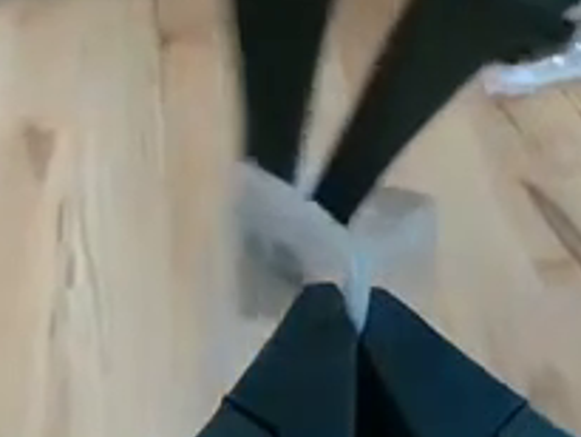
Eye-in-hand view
1. How far away from the viewer does the spot at (418, 390) sit, in millimetres?
79mm
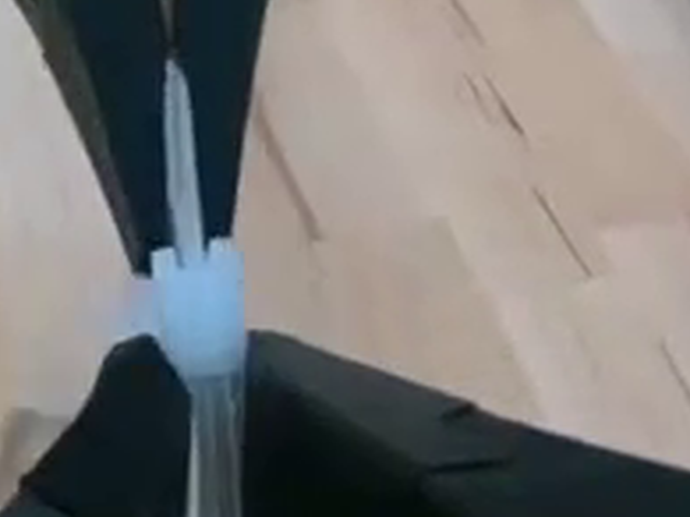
2. How far away from the viewer does the spot at (111, 161) sit, in millimetres?
113mm
